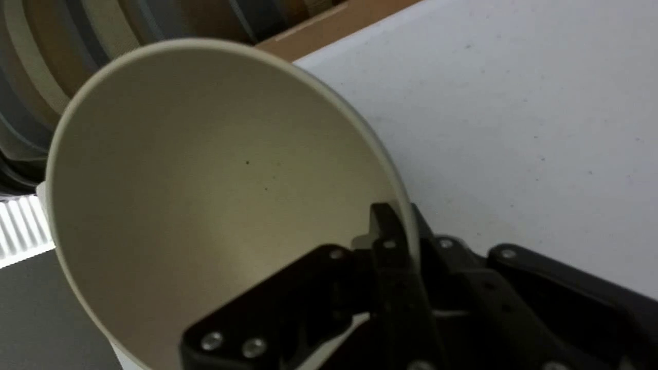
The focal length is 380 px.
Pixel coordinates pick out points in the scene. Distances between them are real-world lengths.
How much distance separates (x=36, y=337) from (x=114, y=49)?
57.5 cm

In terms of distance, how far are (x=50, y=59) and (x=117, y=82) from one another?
0.175 m

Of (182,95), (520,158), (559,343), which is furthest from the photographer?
(520,158)

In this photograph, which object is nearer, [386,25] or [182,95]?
[182,95]

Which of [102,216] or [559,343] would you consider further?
[102,216]

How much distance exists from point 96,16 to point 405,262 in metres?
0.279

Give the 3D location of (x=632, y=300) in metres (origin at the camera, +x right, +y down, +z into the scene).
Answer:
(0.079, 0.030, 0.098)

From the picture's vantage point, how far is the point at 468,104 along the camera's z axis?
0.621 ft

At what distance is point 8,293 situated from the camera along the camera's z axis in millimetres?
594

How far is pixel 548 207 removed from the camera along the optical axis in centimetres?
19.1

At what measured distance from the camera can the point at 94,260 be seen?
7.22 inches

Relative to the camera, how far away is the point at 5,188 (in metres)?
0.519

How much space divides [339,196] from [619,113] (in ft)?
0.457

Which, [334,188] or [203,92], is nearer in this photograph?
[203,92]

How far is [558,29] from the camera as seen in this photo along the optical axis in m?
0.178

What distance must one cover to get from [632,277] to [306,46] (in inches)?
8.55

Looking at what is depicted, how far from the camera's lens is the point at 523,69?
18.3cm

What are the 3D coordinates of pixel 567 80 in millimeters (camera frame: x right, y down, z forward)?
(113, -51, 181)

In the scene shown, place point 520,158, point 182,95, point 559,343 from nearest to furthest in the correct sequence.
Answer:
point 559,343 < point 182,95 < point 520,158

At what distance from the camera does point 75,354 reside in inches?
25.34

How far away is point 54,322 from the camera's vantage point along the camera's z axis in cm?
63.5

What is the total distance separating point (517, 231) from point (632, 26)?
107 millimetres

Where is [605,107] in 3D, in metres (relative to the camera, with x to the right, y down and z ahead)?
(0.131, -0.038, 0.180)
